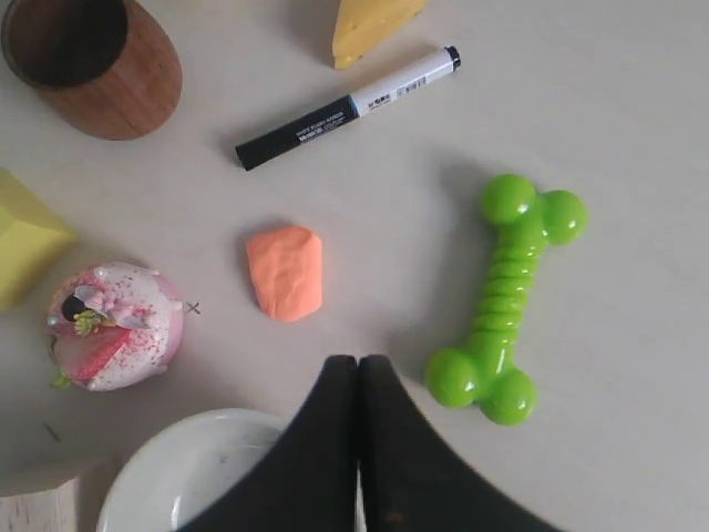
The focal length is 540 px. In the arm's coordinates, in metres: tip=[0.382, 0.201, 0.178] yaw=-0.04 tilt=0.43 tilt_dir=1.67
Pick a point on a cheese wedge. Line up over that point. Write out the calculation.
Cheese wedge: pixel (366, 21)
Spot straight below the gripper: (370, 324)
Error right in the picture ≈ -0.005 m
Error up in the picture ≈ 0.175 m
Picture right, in the arm's axes = (cos(yaw), sin(yaw)) = (cos(-0.04), sin(-0.04)) = (0.999, -0.040)
Picture up, in the arm's axes = (-sin(yaw), cos(yaw)) = (0.040, 0.999)
Move = error right × picture right + error up × picture up = -0.005 × (0.999, -0.040) + 0.175 × (0.040, 0.999) = (0.002, 0.175) m
Target = tip + move = (0.382, 0.201) + (0.002, 0.175) = (0.384, 0.376) m
Length of the move = √(0.002² + 0.175²) = 0.175 m
Lined up to begin with (within 0.02 m)? 0.175 ≥ 0.02, so no
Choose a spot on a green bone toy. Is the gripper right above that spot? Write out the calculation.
Green bone toy: pixel (479, 374)
Spot straight below the gripper: (370, 324)
Error right in the picture ≈ 0.058 m
Error up in the picture ≈ -0.023 m
Picture right, in the arm's axes = (cos(yaw), sin(yaw)) = (cos(-0.04), sin(-0.04)) = (0.999, -0.040)
Picture up, in the arm's axes = (-sin(yaw), cos(yaw)) = (0.040, 0.999)
Move = error right × picture right + error up × picture up = 0.058 × (0.999, -0.040) + (-0.023) × (0.040, 0.999) = (0.057, -0.025) m
Target = tip + move = (0.382, 0.201) + (0.057, -0.025) = (0.439, 0.176) m
Length of the move = √(0.057² + (-0.025)²) = 0.062 m
Lined up (within 0.02 m)? 0.062 ≥ 0.02, so no
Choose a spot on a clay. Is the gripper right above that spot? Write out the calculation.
Clay: pixel (284, 255)
Spot straight below the gripper: (370, 324)
Error right in the picture ≈ -0.051 m
Error up in the picture ≈ 0.040 m
Picture right, in the arm's axes = (cos(yaw), sin(yaw)) = (cos(-0.04), sin(-0.04)) = (0.999, -0.040)
Picture up, in the arm's axes = (-sin(yaw), cos(yaw)) = (0.040, 0.999)
Move = error right × picture right + error up × picture up = -0.051 × (0.999, -0.040) + 0.040 × (0.040, 0.999) = (-0.049, 0.042) m
Target = tip + move = (0.382, 0.201) + (-0.049, 0.042) = (0.333, 0.243) m
Length of the move = √((-0.049)² + 0.042²) = 0.065 m
Lined up (within 0.02 m)? 0.065 ≥ 0.02, so no
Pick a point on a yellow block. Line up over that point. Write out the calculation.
Yellow block: pixel (36, 237)
Spot straight below the gripper: (370, 324)
Error right in the picture ≈ -0.182 m
Error up in the picture ≈ 0.047 m
Picture right, in the arm's axes = (cos(yaw), sin(yaw)) = (cos(-0.04), sin(-0.04)) = (0.999, -0.040)
Picture up, in the arm's axes = (-sin(yaw), cos(yaw)) = (0.040, 0.999)
Move = error right × picture right + error up × picture up = -0.182 × (0.999, -0.040) + 0.047 × (0.040, 0.999) = (-0.180, 0.054) m
Target = tip + move = (0.382, 0.201) + (-0.180, 0.054) = (0.202, 0.255) m
Length of the move = √((-0.180)² + 0.054²) = 0.188 m
Lined up to begin with (within 0.02 m)? 0.188 ≥ 0.02, so no
